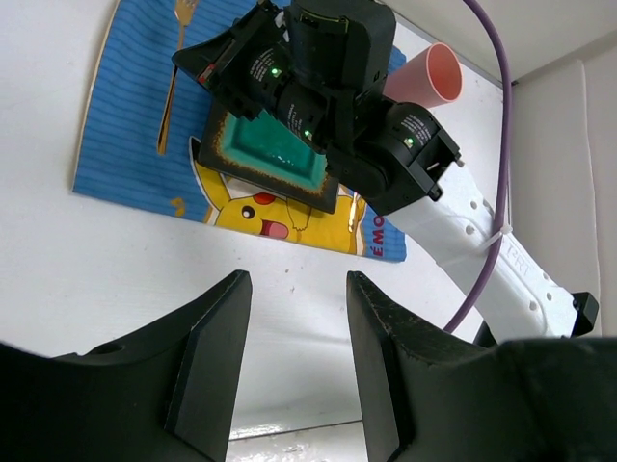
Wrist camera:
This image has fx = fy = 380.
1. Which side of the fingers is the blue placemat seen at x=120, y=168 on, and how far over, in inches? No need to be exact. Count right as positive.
-8
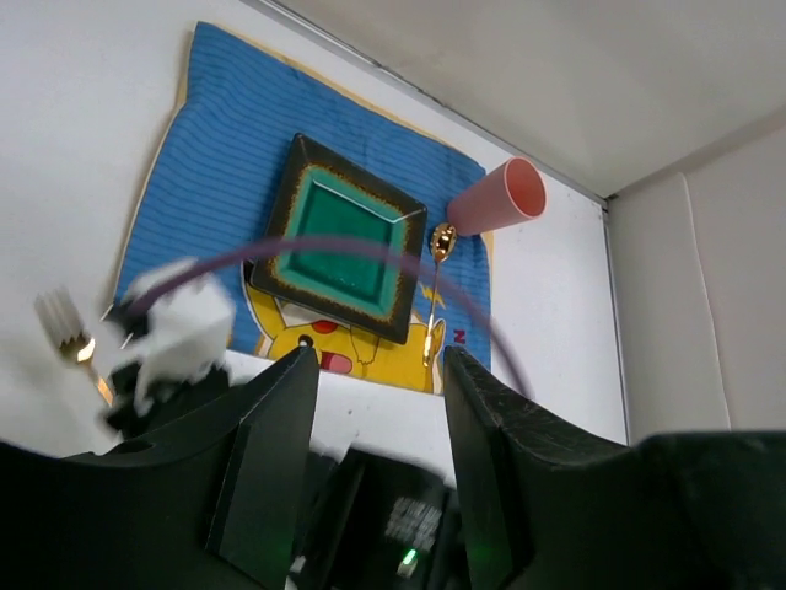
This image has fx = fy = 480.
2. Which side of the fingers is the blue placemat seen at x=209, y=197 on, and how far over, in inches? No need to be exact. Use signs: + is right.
-8
